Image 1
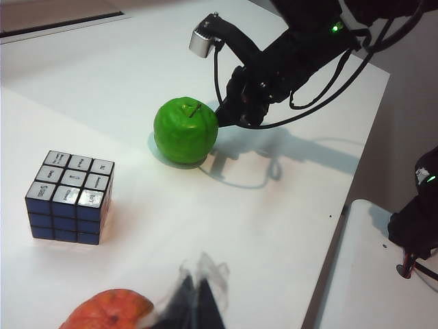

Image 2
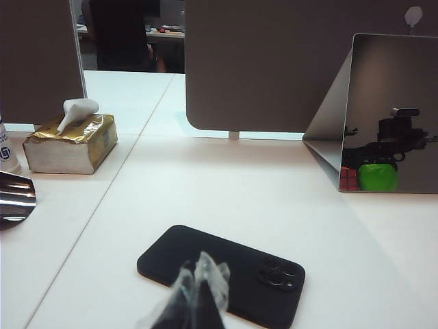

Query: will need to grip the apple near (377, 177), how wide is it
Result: 1.7 inches or so.
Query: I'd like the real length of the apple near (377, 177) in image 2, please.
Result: It comes to about 2.4 inches.
